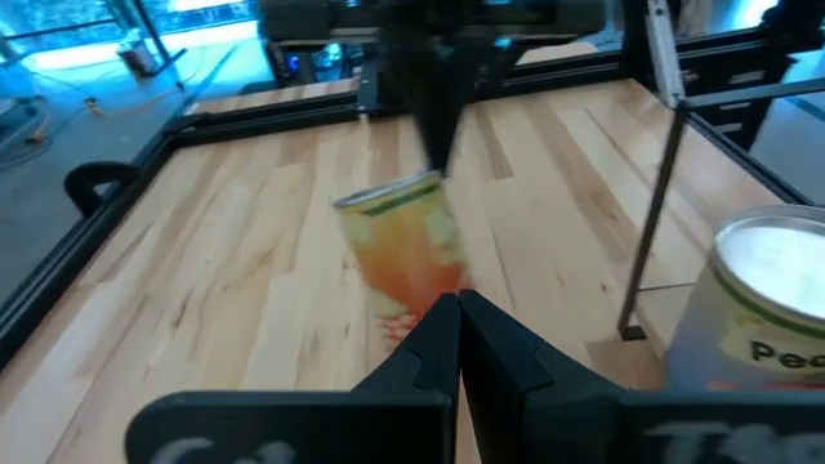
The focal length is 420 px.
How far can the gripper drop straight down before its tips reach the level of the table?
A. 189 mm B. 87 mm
A. 189 mm
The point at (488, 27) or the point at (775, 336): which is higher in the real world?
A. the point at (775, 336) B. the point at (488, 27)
B. the point at (488, 27)
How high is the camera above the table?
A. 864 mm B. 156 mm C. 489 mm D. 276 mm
D. 276 mm
